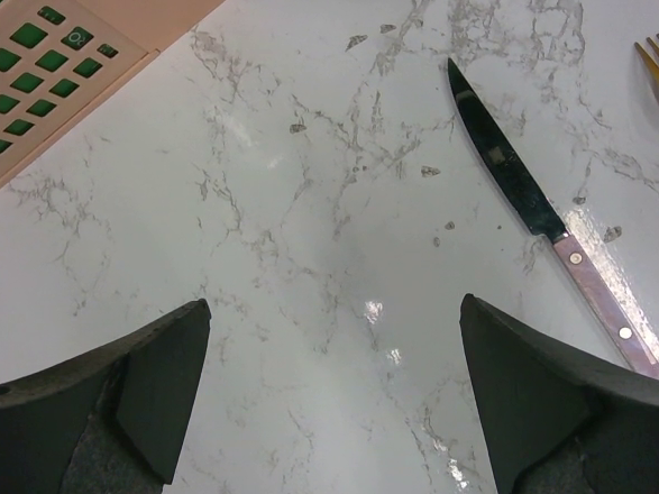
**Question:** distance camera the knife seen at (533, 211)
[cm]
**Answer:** 23.9cm

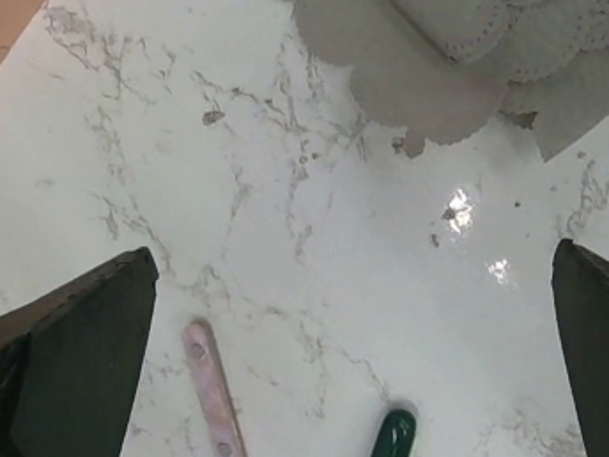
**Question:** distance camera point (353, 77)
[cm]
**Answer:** 27.2cm

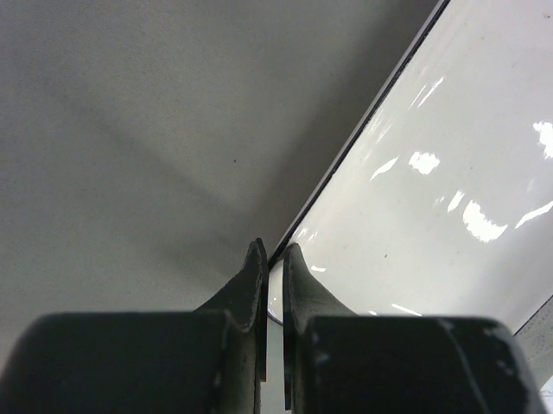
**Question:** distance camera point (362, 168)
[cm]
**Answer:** 16.2cm

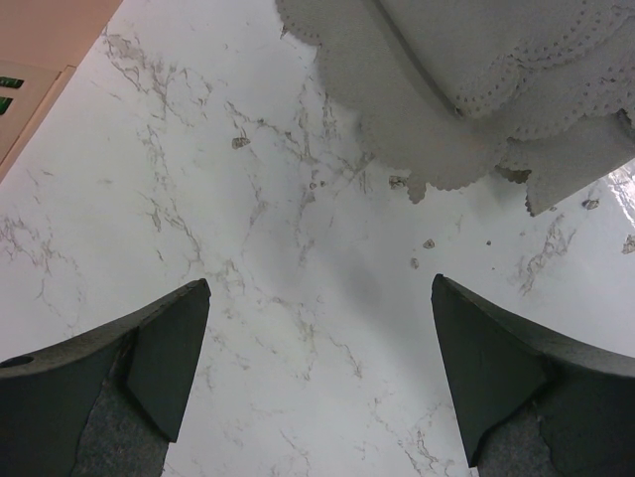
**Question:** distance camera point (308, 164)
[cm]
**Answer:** 19.7cm

